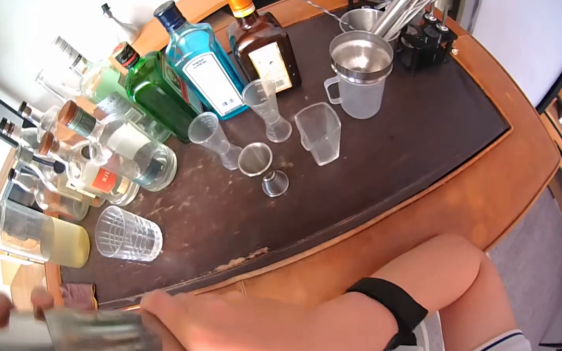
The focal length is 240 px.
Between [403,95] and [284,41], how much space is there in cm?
21.7

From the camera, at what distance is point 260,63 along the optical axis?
1.094 feet

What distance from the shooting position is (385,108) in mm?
357

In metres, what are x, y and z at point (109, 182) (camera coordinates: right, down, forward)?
(-0.311, 0.013, 0.355)

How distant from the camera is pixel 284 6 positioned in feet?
1.63

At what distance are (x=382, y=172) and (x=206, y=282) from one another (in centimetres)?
30.9

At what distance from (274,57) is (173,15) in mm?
162

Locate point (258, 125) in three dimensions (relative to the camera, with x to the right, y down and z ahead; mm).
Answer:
(-38, -87, 410)

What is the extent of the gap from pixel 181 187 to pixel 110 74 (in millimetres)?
238

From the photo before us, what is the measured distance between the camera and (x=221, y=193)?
0.38 meters

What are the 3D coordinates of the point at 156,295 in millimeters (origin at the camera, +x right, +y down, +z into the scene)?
(-82, 81, 131)

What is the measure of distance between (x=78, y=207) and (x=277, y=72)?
0.56 meters

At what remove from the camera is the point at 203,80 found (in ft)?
1.06

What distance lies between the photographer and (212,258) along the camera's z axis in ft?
1.10

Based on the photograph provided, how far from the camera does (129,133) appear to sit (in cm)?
44.2

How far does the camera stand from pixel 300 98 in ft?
1.34

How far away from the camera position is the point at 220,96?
1.219 feet
